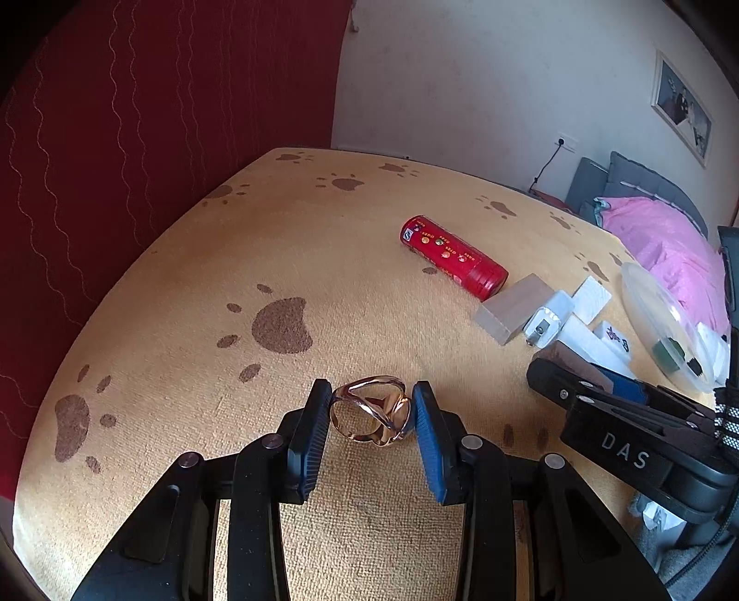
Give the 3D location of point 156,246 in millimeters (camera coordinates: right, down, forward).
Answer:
(-191, -60, 197)

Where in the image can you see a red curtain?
(139,139)

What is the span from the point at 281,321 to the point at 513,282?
0.194 meters

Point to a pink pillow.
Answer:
(661, 245)

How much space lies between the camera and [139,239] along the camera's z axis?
0.614 ft

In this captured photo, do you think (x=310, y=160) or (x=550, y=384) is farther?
(x=310, y=160)

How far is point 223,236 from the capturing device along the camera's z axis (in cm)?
21.8

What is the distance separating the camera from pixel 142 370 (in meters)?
0.121

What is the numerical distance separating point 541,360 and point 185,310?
0.218m

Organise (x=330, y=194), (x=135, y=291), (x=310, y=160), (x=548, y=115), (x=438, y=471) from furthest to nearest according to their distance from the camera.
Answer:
(x=548, y=115) > (x=310, y=160) > (x=330, y=194) > (x=135, y=291) > (x=438, y=471)

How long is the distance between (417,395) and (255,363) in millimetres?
85

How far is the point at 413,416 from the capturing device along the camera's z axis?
0.120 m

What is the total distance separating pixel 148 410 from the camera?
4.23 inches

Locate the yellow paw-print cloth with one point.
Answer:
[231,278]

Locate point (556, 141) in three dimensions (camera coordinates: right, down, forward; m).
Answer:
(1.122, -1.037, 1.205)

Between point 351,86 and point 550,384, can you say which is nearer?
point 550,384

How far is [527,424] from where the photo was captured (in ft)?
0.448

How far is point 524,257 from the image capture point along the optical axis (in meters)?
0.267

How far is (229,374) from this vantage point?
0.133 meters

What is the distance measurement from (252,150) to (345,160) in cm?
16.0
